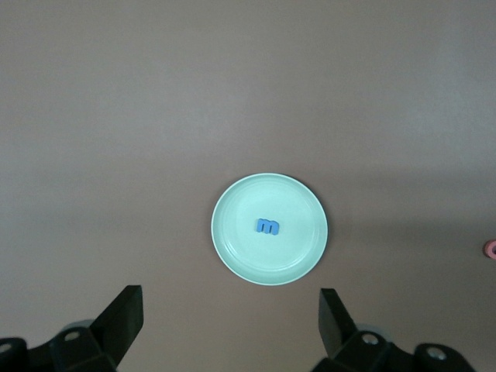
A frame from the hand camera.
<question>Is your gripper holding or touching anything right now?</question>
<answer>No, my gripper is open and isn't holding or touching any object.</answer>
<question>The green plate seen at x=298, y=252: how far in front of the fingers, along the direction the hand points? Give it in m.</question>
<answer>0.363 m</answer>
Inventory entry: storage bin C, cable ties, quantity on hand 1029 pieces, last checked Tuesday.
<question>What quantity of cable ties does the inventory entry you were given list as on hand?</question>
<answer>1029 pieces</answer>
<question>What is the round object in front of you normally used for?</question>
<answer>Serving food</answer>
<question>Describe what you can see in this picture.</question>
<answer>A light turquoise plate with a blue letter m on it sits on a plain greyish-brown surface, with two black gripper fingers at the bottom and part of a pinkish-red object at the right edge.</answer>
